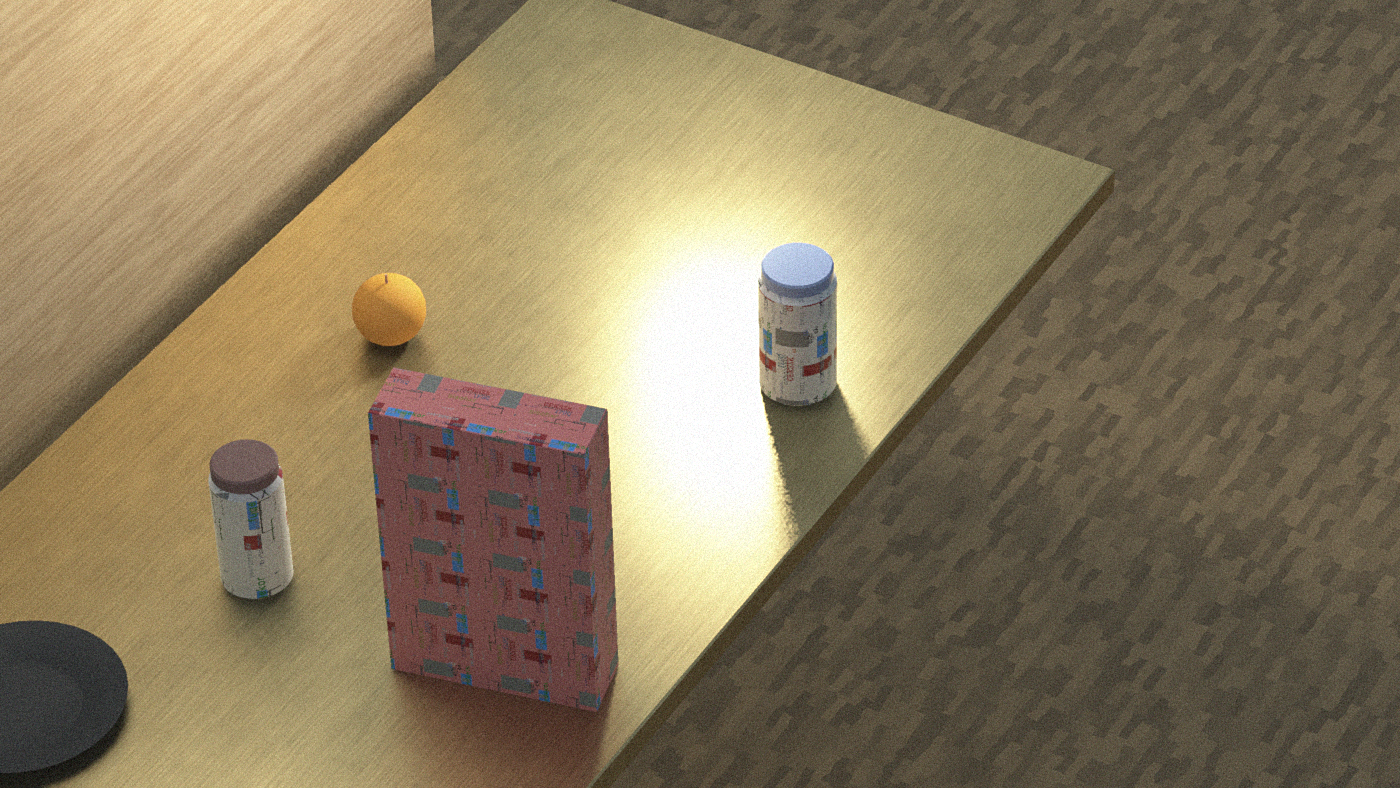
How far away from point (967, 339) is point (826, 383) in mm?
164

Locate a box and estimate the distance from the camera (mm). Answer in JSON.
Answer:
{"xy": [496, 537], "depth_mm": 3514}

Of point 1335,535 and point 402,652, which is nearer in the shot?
point 402,652

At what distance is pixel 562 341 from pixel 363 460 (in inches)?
9.66

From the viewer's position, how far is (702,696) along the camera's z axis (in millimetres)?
4881

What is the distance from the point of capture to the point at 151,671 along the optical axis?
366.2 centimetres

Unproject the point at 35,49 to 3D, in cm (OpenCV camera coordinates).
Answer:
(-62.6, -32.5, 395.7)

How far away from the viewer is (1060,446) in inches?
204.88

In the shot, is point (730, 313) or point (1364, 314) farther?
point (1364, 314)

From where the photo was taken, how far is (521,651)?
3594 millimetres

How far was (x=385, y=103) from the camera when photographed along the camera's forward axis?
179.94 inches

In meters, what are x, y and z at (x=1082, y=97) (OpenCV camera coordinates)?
(0.524, -0.406, 5.754)

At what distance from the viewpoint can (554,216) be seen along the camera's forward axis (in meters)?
4.14

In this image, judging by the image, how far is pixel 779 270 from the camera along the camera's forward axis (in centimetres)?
383.9

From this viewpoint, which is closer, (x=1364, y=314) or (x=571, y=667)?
(x=571, y=667)

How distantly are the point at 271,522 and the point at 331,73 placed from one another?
0.90 m

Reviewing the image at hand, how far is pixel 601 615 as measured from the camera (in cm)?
356.9

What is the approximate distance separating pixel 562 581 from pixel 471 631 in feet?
0.39
